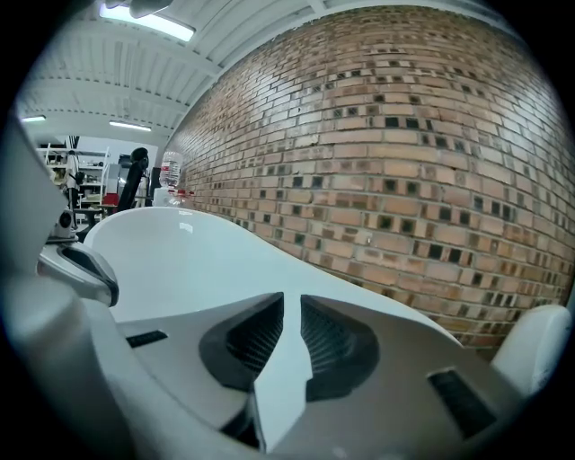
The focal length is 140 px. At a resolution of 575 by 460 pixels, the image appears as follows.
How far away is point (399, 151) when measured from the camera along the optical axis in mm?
333

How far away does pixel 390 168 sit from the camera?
35.7 cm

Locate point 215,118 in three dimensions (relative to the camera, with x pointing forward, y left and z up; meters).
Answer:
(1.007, 0.715, 1.055)

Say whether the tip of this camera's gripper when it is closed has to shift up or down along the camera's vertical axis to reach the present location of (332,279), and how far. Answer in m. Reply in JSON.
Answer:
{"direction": "down", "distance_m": 0.127}

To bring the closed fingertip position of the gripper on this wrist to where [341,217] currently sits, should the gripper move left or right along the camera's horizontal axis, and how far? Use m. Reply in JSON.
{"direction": "right", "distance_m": 0.193}

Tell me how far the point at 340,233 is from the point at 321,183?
0.20 meters

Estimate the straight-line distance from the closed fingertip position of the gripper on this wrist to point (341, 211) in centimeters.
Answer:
41.3

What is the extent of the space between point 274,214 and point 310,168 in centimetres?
25.8

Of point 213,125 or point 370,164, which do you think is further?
point 213,125

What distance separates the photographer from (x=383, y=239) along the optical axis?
1.256ft

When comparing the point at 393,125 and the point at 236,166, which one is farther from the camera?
the point at 236,166

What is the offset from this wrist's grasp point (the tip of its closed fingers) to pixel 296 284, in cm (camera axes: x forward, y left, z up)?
(38.6, -3.7, -16.7)

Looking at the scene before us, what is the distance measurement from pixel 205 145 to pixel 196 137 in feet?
1.59

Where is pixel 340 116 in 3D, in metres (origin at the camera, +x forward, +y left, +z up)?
(0.428, -0.201, 0.435)

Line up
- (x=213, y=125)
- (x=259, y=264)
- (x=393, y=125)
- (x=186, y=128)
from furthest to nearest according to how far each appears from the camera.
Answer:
(x=186, y=128) → (x=213, y=125) → (x=259, y=264) → (x=393, y=125)

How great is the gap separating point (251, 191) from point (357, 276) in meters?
0.64

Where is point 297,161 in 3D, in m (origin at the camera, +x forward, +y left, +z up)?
(0.545, -0.038, 0.280)

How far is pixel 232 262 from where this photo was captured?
0.66 meters

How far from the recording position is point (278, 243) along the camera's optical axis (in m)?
0.62

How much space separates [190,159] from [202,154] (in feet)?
1.33

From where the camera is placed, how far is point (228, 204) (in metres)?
0.84

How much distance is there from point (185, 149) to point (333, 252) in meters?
2.33

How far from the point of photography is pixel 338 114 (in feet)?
1.41

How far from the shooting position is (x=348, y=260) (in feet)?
1.47

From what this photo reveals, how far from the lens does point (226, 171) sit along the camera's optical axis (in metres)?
0.85

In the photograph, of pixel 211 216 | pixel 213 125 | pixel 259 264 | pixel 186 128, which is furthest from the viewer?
pixel 186 128

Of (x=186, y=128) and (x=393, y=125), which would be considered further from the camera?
(x=186, y=128)
